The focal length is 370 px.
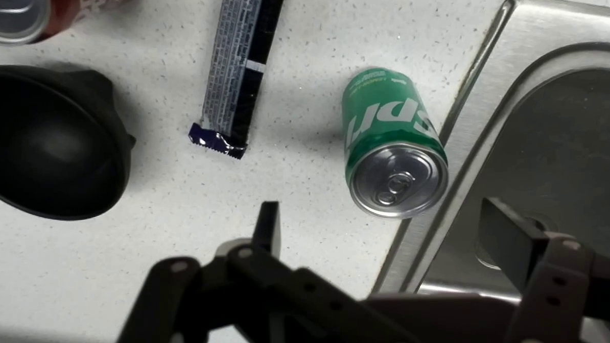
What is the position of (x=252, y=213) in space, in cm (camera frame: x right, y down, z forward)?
(-5.0, 4.0, 35.6)

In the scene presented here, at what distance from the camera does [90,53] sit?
0.283 meters

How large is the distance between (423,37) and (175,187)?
0.801ft

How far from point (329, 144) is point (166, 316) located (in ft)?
0.763

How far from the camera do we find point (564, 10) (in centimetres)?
24.3

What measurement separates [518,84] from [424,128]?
12.4cm

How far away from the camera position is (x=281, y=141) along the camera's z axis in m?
0.310

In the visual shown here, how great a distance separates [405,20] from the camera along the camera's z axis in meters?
0.254

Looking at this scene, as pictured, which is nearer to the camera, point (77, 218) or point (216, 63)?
point (216, 63)

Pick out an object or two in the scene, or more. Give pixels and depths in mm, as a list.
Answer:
- black bowl (46, 145): 294 mm
- sink (567, 124): 282 mm
- red Dr Pepper can (77, 15): 188 mm
- dark wrapped bar (235, 73): 261 mm

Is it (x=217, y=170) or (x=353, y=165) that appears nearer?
(x=353, y=165)

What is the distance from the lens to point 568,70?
0.859 ft

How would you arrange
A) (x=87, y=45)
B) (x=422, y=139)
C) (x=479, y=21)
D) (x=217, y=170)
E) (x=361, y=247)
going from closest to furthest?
(x=422, y=139), (x=479, y=21), (x=87, y=45), (x=217, y=170), (x=361, y=247)

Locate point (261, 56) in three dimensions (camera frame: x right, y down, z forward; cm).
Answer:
(-3.0, -7.8, 25.5)

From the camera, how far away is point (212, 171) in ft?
1.095

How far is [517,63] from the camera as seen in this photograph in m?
0.261

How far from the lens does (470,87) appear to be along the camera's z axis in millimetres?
274

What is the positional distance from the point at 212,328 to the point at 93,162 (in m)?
0.230
